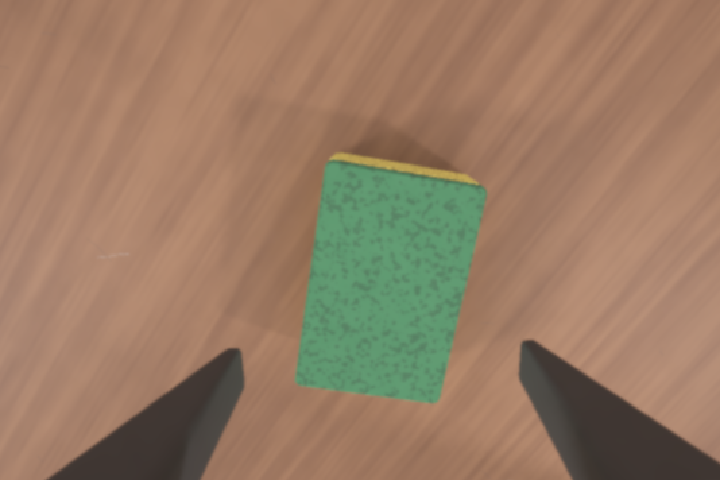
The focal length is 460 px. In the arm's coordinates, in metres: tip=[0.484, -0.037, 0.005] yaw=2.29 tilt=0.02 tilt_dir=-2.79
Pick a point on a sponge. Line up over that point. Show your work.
Sponge: at (387, 277)
Where the gripper would land: (379, 266)
Gap right in the picture ≈ 0.003 m
Gap up in the picture ≈ -0.004 m
Picture right, in the arm's axes = (cos(yaw), sin(yaw)) = (cos(2.29), sin(2.29)) = (-0.659, 0.752)
Picture up, in the arm's axes = (-sin(yaw), cos(yaw)) = (-0.752, -0.659)
Move = gap right * picture right + gap up * picture up = 0.003 * (-0.659, 0.752) + (-0.004) * (-0.752, -0.659) = (0.001, 0.005) m
Goal = tip + move = (0.484, -0.037) + (0.001, 0.005) = (0.485, -0.032) m
Distance to move = sqrt(0.001^2 + 0.005^2) = 0.005 m
Lined up before the move (within 0.02 m)? 0.005 < 0.02, so yes
